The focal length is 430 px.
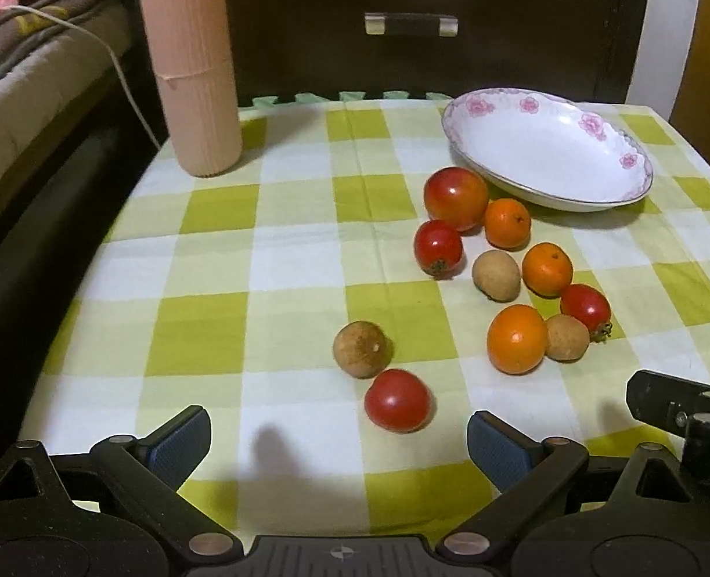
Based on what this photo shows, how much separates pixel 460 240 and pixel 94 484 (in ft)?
0.75

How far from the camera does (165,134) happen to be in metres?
0.39

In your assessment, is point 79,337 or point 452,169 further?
point 452,169

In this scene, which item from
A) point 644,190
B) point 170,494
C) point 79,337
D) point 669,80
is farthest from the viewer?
point 669,80

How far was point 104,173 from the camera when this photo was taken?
1.110 ft

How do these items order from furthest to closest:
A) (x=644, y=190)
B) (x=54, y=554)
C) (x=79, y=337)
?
(x=644, y=190) → (x=79, y=337) → (x=54, y=554)

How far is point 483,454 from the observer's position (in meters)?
0.12

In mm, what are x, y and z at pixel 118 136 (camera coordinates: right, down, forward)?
(-229, -153, 362)

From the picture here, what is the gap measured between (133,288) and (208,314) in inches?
2.40

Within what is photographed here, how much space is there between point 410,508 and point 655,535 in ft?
0.43

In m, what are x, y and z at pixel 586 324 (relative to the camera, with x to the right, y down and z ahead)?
(0.130, 0.019, 0.218)

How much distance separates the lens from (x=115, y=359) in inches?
8.48

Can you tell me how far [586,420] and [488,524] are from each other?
0.17 meters

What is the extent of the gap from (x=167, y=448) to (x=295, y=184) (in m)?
0.25

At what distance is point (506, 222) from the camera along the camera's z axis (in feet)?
0.86

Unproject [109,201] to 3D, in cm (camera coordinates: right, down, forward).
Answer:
(-20.7, -7.7, 32.1)

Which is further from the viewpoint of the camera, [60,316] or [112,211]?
[112,211]

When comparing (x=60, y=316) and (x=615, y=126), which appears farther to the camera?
(x=615, y=126)

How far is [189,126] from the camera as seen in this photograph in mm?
297

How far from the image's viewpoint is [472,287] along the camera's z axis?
25.6 centimetres

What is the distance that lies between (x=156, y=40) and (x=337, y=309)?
224mm

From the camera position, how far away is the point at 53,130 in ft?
0.86

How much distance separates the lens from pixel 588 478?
8.2 centimetres
